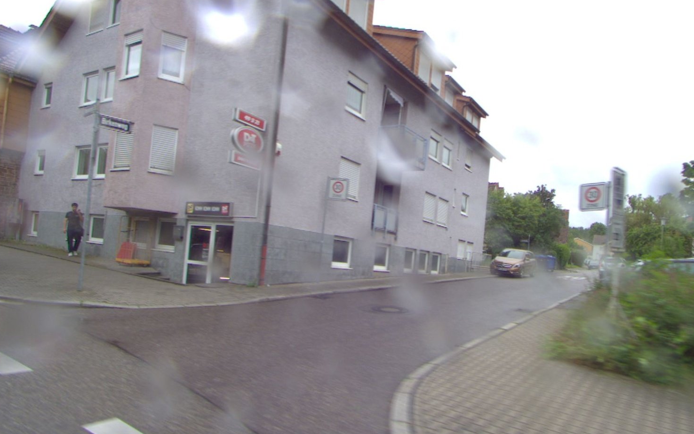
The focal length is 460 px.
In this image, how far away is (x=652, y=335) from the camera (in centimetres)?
618

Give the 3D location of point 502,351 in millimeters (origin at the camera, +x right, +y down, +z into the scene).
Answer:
(2427, 2015, 7036)

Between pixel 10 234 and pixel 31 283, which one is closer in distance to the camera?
pixel 31 283

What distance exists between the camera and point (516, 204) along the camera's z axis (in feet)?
133

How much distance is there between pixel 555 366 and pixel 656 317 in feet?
6.10

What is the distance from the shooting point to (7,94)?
20786 millimetres

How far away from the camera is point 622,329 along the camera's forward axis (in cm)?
676

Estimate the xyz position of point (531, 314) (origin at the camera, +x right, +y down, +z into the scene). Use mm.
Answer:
(4464, 2256, 10916)

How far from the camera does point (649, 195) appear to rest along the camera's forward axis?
65030 millimetres

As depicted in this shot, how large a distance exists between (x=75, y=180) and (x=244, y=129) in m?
10.2

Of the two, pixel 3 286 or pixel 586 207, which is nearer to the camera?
pixel 3 286

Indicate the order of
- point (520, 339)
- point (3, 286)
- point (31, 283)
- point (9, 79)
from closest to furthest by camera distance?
point (520, 339), point (3, 286), point (31, 283), point (9, 79)

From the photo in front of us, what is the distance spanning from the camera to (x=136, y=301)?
30.1ft

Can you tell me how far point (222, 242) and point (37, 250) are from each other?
6.52 metres

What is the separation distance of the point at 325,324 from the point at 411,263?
39.5 feet

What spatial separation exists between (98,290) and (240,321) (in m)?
3.87

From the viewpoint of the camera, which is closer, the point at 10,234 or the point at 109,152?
the point at 109,152

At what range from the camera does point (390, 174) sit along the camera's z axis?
63.1 ft

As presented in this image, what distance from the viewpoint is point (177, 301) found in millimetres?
9638

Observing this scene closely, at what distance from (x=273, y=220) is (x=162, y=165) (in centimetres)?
424

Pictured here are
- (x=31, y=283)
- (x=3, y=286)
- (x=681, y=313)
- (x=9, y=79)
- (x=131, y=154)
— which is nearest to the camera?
(x=681, y=313)

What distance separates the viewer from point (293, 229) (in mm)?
13641

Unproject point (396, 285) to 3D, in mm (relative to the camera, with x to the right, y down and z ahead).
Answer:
(1726, 2277, 15868)
